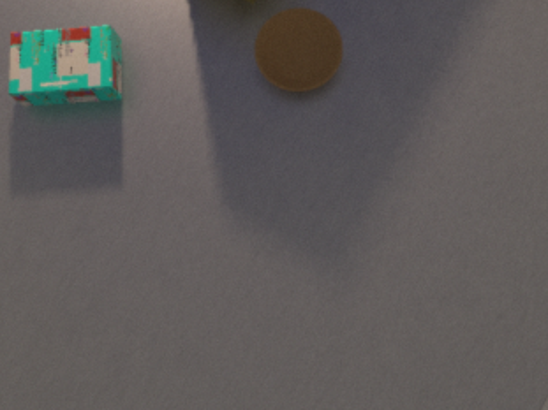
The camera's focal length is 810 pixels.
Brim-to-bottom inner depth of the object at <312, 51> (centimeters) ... 1
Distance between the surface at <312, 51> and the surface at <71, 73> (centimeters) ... 21
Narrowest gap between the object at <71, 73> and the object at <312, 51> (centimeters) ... 12
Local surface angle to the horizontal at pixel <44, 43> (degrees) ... 0
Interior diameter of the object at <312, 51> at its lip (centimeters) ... 7
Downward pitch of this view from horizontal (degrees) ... 80
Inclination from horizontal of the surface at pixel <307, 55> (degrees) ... 0
